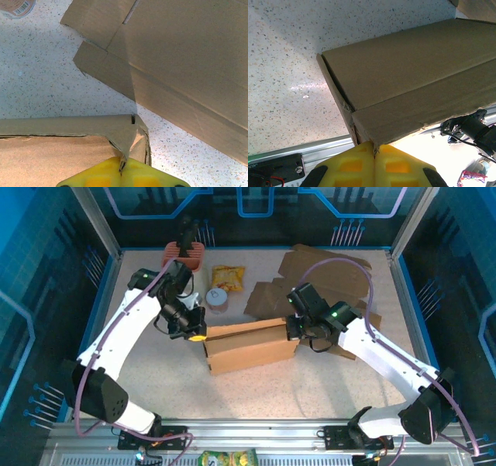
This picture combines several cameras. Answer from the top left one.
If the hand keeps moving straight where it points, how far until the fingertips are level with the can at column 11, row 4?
24.3 centimeters forward.
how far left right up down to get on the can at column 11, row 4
Slide 17.6 centimeters to the left and 9.5 centimeters up.
